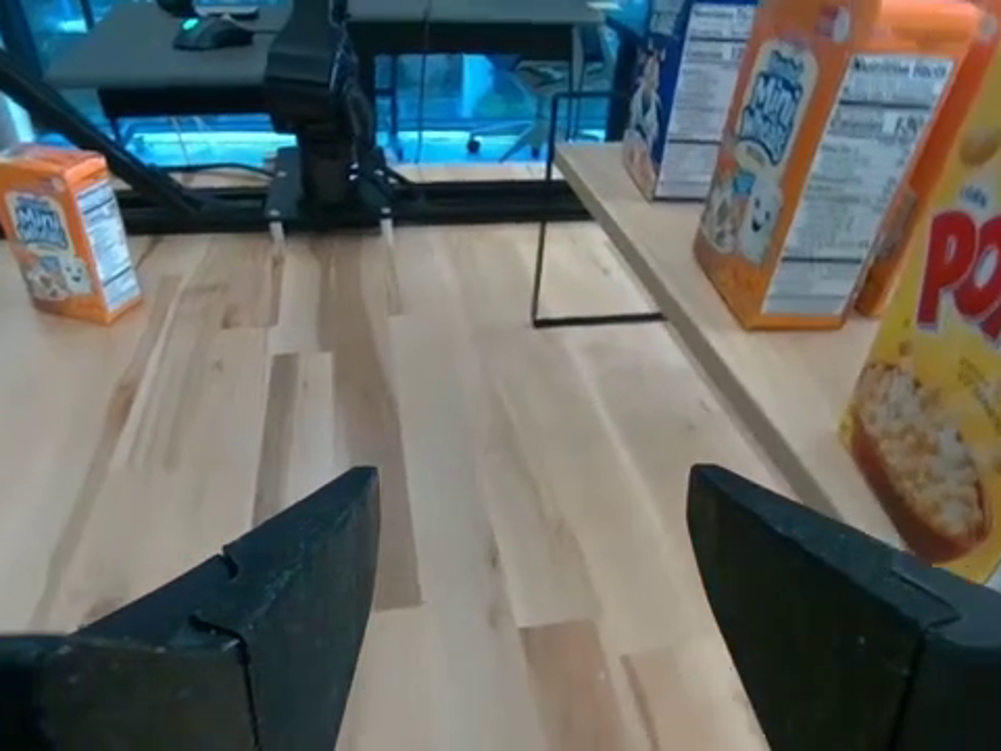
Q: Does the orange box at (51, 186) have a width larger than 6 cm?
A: yes
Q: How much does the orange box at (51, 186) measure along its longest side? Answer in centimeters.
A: Looks like 12.8 cm.
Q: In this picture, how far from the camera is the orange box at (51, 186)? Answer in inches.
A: That's 18.3 in.
